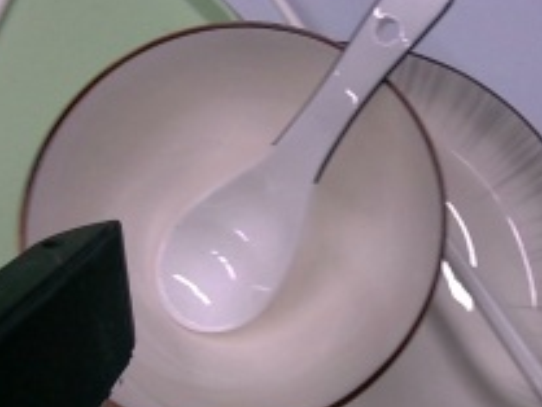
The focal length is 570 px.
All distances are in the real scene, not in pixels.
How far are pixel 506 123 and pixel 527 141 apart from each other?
0.01 m

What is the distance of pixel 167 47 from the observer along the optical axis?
0.554 feet

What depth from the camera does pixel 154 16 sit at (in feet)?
0.82

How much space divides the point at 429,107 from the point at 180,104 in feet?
0.31

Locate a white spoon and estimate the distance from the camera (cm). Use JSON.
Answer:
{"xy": [291, 174], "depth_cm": 17.6}

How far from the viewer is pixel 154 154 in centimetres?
19.1

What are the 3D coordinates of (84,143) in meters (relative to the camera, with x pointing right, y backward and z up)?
(-0.053, -0.172, 0.017)

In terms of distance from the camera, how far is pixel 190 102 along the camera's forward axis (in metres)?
0.18

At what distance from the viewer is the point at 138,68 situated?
0.17m

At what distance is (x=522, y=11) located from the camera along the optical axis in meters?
0.24

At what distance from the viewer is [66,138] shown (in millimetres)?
167

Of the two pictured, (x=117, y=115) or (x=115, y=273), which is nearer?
(x=115, y=273)

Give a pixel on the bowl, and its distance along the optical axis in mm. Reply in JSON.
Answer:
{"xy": [364, 265], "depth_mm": 193}

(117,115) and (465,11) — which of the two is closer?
(117,115)

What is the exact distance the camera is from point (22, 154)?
237mm

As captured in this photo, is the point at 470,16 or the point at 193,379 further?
the point at 470,16

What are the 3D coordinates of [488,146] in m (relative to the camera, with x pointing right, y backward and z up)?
(0.084, -0.208, 0.022)

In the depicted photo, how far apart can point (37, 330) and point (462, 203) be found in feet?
0.58

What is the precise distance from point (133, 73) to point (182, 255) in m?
0.06
